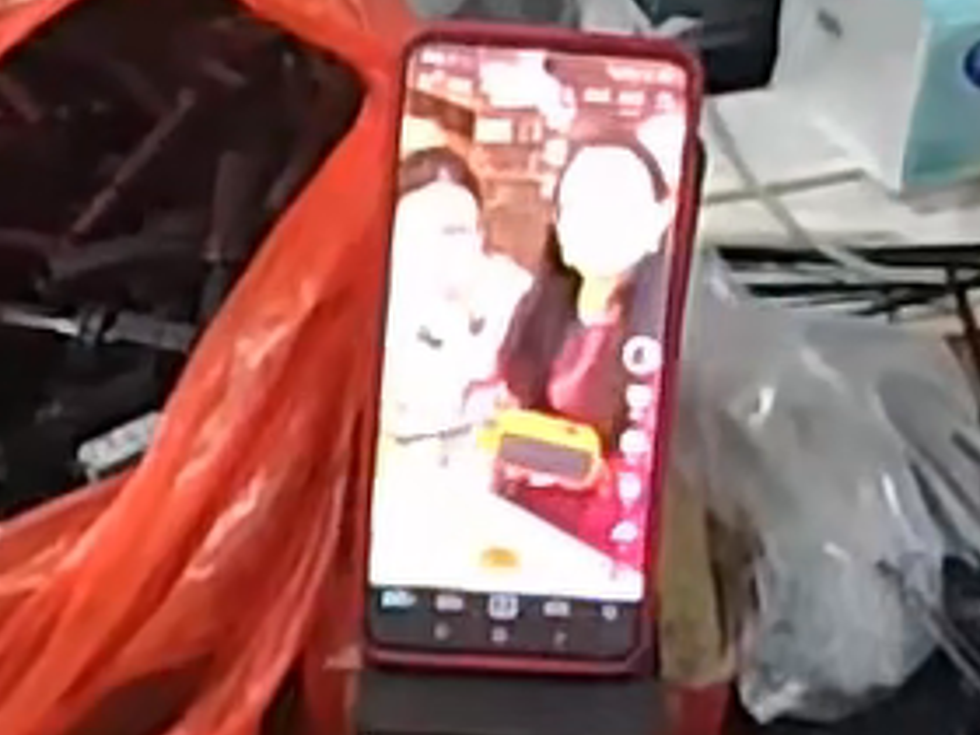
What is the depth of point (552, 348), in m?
0.512
